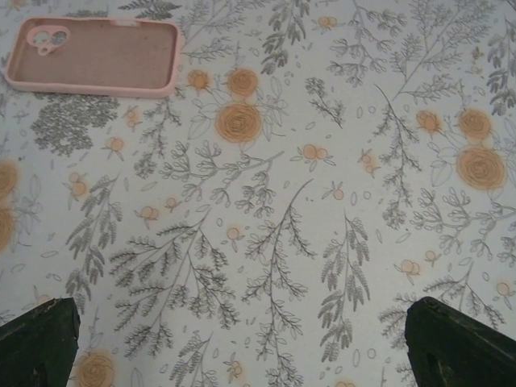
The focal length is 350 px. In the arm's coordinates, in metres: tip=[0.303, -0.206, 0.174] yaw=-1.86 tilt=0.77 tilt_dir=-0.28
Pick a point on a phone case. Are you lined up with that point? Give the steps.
Phone case: at (89, 56)
Where the gripper would land if lowered straight down: (245, 315)
Gap right in the picture ~ -0.138 m
Gap up in the picture ~ 0.226 m
Picture right, in the arm's axes = (cos(yaw), sin(yaw)) = (cos(-1.86), sin(-1.86)) = (-0.285, -0.958)
Picture up, in the arm's axes = (-sin(yaw), cos(yaw)) = (0.958, -0.285)
Move = gap right * picture right + gap up * picture up = -0.138 * (-0.285, -0.958) + 0.226 * (0.958, -0.285) = (0.256, 0.068) m
New position = tip + move = (0.303, -0.206) + (0.256, 0.068) = (0.559, -0.138) m
Length of the move = sqrt(0.256**2 + 0.068**2) = 0.265 m
Lined up (within 0.02 m)? 0.265 >= 0.02, so no
